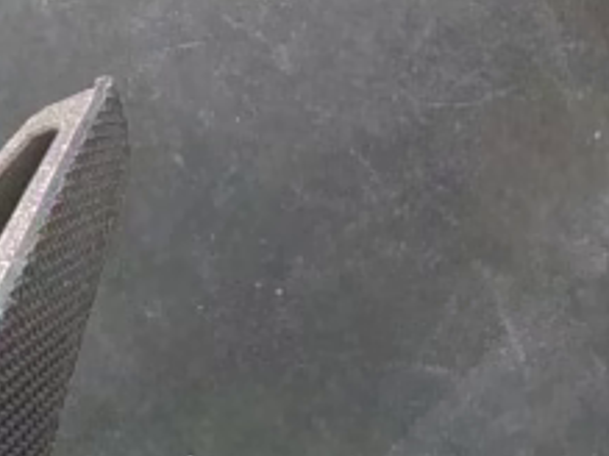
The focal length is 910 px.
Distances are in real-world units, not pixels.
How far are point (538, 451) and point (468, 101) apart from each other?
95 millimetres

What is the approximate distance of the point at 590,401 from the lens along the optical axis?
0.744 feet

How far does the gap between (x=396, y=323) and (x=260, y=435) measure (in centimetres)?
4.6

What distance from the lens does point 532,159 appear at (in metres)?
0.241

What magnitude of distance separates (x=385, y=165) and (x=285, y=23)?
2.09 inches

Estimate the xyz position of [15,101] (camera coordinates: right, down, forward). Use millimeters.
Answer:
(-86, -38, 277)

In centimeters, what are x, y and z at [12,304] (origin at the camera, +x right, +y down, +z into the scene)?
(-2.9, 0.8, 9.5)

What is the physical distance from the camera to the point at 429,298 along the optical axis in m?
0.241

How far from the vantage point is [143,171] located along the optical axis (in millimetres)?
265

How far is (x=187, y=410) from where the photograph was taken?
0.248m

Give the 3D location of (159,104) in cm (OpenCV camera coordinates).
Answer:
(-4.2, -3.7, 26.8)

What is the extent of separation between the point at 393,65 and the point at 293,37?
3.1 cm

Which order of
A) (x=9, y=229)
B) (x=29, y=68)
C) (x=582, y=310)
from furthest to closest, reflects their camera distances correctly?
1. (x=29, y=68)
2. (x=582, y=310)
3. (x=9, y=229)

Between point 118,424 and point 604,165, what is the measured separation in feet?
0.486

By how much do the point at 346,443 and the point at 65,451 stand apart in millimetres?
76

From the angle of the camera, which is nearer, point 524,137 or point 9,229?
point 9,229

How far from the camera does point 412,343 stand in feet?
0.786

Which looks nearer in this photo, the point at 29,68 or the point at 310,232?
the point at 310,232

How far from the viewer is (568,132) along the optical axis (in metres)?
0.241

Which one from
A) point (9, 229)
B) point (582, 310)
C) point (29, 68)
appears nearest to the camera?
point (9, 229)

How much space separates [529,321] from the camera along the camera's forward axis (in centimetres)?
23.4

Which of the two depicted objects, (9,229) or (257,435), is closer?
(9,229)

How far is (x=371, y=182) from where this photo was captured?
0.820 feet
